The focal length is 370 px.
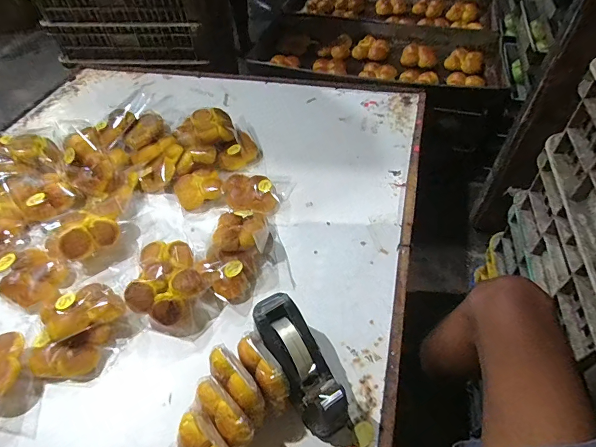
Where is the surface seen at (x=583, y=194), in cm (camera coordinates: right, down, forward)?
(37.7, -3.8, 48.7)

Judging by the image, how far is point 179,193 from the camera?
88.1cm

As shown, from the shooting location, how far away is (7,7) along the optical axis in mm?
2042

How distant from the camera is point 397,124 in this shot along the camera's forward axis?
101.7 centimetres

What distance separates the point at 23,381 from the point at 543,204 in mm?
907

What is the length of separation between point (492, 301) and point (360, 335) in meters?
0.253

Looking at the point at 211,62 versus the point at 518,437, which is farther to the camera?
the point at 211,62

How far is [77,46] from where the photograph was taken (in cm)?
131.4

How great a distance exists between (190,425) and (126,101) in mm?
1024

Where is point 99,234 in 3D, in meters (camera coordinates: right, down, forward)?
(-0.403, 0.021, 0.748)

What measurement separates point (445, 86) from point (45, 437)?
1.251 metres

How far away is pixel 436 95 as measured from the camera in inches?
45.80

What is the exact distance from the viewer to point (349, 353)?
64.4 cm

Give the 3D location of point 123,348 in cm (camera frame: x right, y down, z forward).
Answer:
(-31.1, 22.3, 65.8)

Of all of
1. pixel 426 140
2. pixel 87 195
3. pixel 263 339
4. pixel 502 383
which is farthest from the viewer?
pixel 426 140

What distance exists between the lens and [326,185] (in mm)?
904

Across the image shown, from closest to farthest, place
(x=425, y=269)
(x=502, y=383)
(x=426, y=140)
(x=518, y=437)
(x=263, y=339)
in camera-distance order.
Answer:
(x=518, y=437) < (x=502, y=383) < (x=263, y=339) < (x=425, y=269) < (x=426, y=140)

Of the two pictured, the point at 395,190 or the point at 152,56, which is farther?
the point at 152,56

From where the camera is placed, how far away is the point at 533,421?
16.07 inches

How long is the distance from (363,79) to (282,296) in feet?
2.795

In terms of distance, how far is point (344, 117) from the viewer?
1.064m

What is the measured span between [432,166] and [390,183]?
503mm

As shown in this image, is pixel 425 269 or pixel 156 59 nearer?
pixel 425 269
